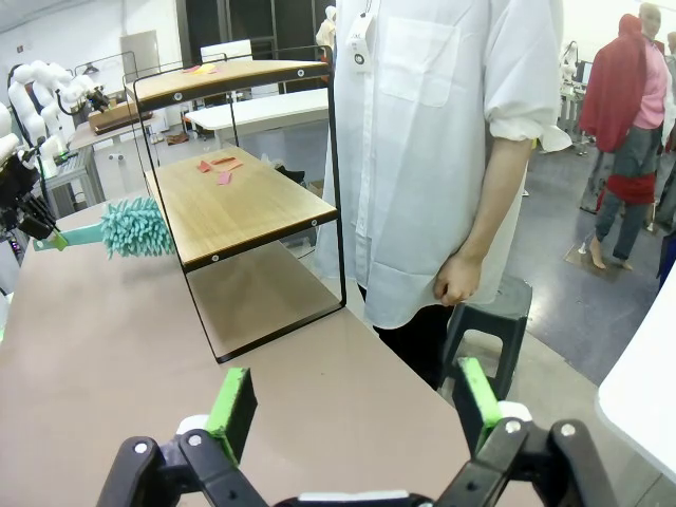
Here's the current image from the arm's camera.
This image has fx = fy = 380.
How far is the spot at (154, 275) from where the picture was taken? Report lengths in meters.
approx. 0.67 meters
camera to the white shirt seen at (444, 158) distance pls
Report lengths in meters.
approx. 0.57 meters
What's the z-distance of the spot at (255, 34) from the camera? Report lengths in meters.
approx. 6.68 meters
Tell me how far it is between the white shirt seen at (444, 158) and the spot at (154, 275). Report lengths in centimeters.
approx. 56 centimeters
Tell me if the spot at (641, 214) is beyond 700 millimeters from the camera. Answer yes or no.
yes
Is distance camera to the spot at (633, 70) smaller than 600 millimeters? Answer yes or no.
no
